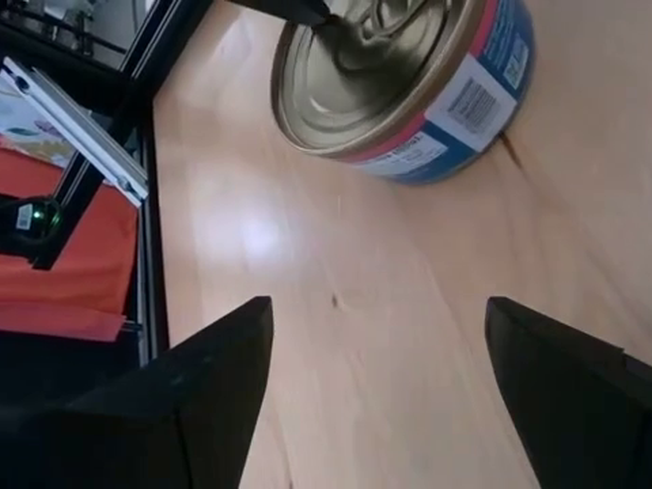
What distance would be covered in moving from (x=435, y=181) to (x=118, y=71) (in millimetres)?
388

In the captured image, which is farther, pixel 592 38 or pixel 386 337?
pixel 386 337

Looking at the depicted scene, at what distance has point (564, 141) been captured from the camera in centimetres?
12.3

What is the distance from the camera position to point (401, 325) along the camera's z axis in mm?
153

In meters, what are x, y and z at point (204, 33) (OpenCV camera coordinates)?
(-0.103, -0.179, 0.377)

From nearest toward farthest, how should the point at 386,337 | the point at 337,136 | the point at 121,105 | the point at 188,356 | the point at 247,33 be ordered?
the point at 188,356 < the point at 337,136 < the point at 386,337 < the point at 247,33 < the point at 121,105

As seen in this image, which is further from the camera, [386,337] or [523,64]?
[386,337]

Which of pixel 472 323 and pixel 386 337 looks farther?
pixel 386 337

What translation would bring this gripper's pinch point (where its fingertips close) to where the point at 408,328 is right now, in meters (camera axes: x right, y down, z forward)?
(0.014, 0.010, 0.042)

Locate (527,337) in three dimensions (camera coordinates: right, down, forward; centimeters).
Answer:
(4.2, 1.9, 8.9)

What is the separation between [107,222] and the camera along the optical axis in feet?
7.33

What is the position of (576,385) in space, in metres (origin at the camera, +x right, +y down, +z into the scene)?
(0.043, 0.024, 0.075)

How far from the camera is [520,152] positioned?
5.23 inches

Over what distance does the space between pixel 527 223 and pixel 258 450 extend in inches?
5.91

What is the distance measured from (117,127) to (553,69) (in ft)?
1.35

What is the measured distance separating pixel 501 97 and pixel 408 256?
0.06m

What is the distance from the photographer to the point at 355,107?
5.22 inches

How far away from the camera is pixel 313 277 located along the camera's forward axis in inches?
7.66

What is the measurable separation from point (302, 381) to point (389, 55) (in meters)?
0.13

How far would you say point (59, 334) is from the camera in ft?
6.35

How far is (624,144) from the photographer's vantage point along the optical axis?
111 millimetres

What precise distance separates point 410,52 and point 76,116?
1.156ft

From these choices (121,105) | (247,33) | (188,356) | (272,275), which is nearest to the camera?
(188,356)

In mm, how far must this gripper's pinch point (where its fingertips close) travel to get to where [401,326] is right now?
47

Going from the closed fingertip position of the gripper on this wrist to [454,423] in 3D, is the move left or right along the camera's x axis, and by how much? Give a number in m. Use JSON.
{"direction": "right", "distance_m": 0.025}

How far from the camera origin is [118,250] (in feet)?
7.31

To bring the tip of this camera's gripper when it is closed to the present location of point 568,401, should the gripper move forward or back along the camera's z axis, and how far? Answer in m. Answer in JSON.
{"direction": "back", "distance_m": 0.032}
